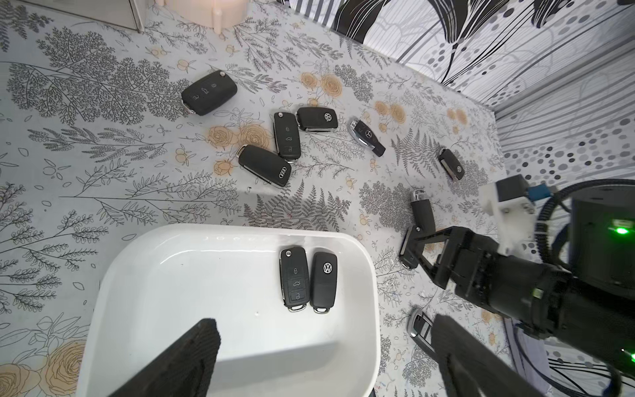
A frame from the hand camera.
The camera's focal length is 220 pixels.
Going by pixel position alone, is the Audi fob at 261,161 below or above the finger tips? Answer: above
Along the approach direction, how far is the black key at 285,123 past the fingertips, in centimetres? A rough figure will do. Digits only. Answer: 26
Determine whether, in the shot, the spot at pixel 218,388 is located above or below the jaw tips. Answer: below
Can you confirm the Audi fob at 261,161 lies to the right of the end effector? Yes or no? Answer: no
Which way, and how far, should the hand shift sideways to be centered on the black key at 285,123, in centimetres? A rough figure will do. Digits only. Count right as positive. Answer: -5
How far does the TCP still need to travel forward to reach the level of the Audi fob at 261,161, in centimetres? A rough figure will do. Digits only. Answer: 21
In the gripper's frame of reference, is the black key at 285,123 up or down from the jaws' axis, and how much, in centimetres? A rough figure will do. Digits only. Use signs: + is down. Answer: -4
